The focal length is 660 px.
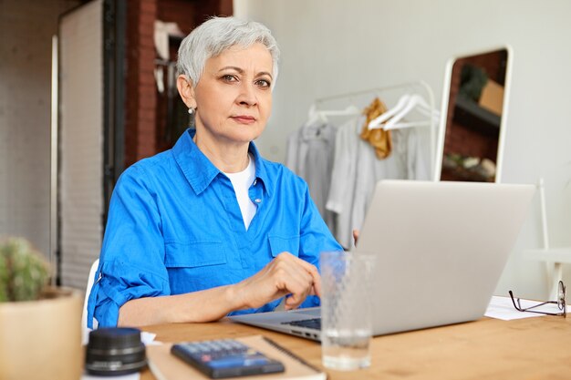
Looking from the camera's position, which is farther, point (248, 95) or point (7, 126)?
point (7, 126)

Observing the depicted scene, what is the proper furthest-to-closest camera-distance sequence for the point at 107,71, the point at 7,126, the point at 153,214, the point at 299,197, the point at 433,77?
the point at 7,126 > the point at 107,71 > the point at 433,77 > the point at 299,197 > the point at 153,214

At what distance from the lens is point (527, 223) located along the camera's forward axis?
3152 mm

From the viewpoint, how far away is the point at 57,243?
16.6 feet

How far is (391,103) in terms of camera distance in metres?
3.96

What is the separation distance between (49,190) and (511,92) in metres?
4.94

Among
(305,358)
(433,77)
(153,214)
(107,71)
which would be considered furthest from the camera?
(107,71)

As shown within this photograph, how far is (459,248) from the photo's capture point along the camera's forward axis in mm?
1102

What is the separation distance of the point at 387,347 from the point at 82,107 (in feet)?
14.0

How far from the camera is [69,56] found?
197 inches

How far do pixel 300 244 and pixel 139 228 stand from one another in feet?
1.62

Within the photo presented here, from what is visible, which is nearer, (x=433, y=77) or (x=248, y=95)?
(x=248, y=95)

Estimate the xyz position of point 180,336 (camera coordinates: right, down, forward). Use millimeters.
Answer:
(-167, 233, 1054)

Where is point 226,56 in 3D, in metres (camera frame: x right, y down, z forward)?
(-0.15, -0.34, 1.67)

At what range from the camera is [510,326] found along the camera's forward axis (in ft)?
3.95

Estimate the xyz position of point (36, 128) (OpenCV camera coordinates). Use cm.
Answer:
(-249, -62, 661)

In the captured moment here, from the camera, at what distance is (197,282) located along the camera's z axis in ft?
5.02

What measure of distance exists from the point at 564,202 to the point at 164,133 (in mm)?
2969

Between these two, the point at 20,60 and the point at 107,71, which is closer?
the point at 107,71

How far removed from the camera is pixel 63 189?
511cm

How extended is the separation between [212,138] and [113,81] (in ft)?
10.4

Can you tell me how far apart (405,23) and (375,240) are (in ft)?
10.3

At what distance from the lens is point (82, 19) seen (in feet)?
15.9
